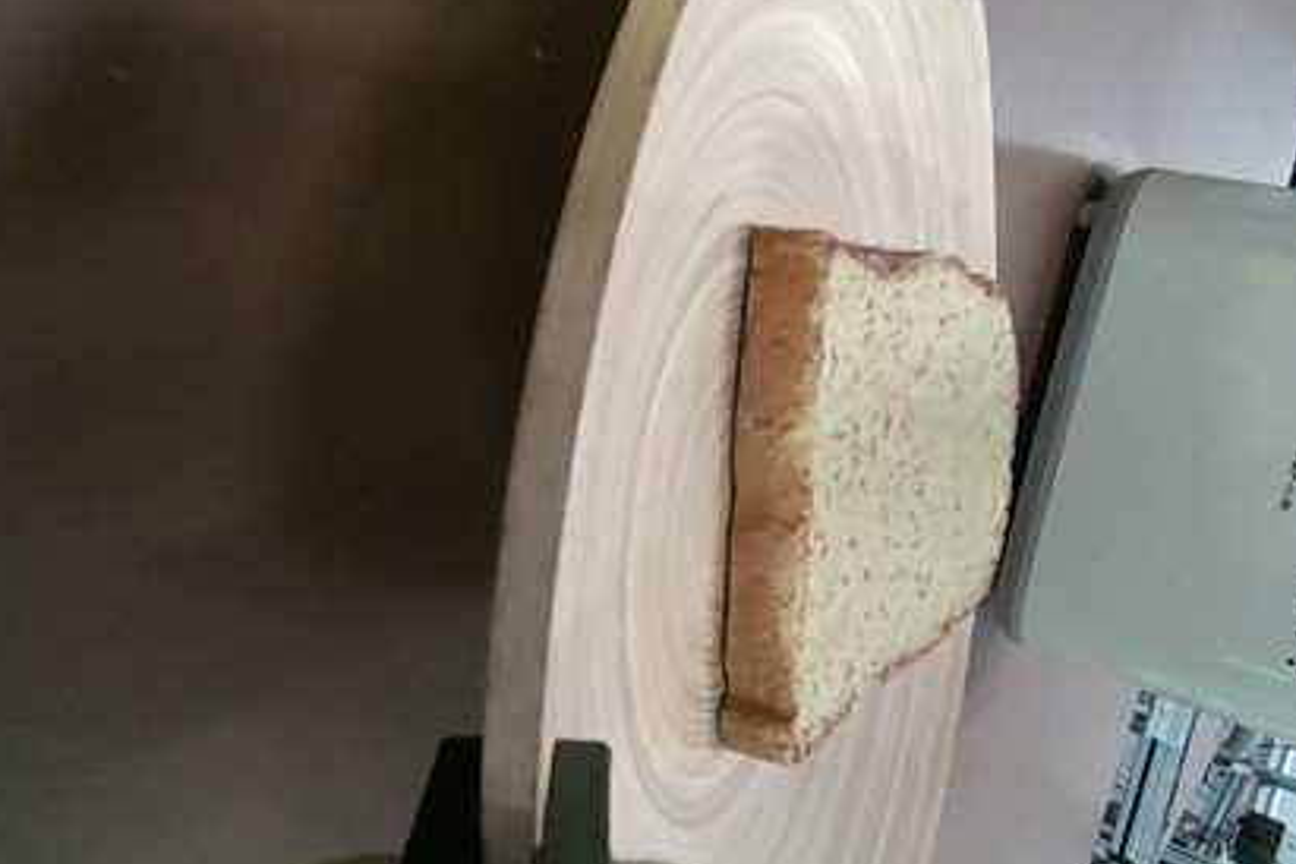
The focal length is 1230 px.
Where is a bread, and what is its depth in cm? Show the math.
Position in the image: (887, 480)
Opposite edges: (849, 710), (888, 254)
Span in pixels = √((888 - 849)² + (710 - 254)²) = 458 px
True span ≈ 9.7 cm
Distance from the camera = focal length · true span / span in pixels = 1230 · 9.7 / 458 = 26.1 cm
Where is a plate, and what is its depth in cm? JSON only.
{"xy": [808, 42], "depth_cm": 23.3}
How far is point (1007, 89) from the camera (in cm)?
45.8
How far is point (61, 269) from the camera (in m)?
0.167
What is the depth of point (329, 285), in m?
0.208
